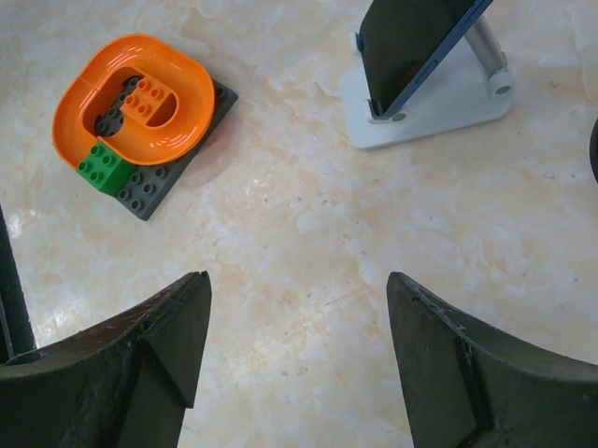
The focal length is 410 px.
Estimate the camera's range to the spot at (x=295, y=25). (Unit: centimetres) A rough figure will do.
I'd say 34cm.
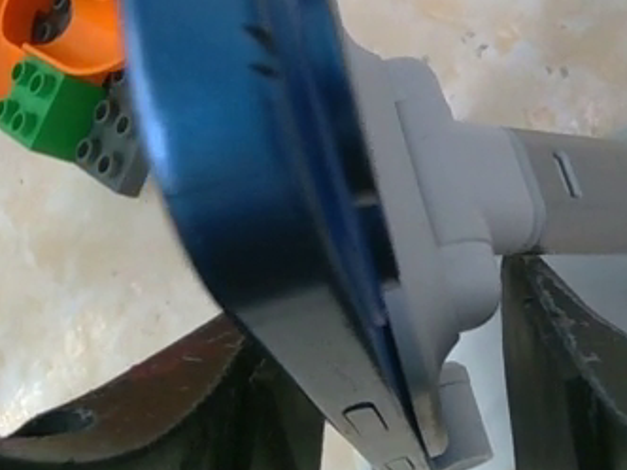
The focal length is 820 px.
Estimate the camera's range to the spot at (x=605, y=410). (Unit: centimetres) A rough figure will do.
I'd say 7cm.
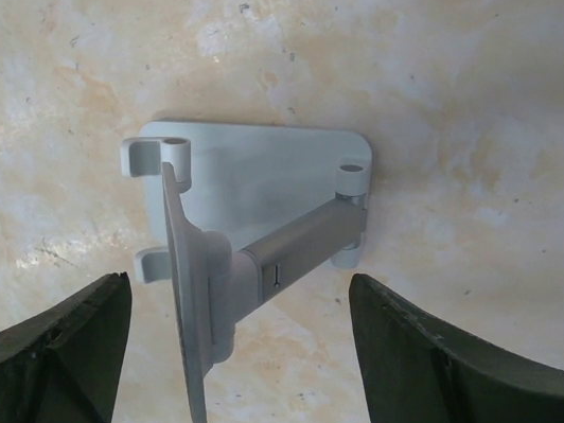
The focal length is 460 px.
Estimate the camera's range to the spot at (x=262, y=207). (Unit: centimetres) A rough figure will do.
I'd say 23cm.
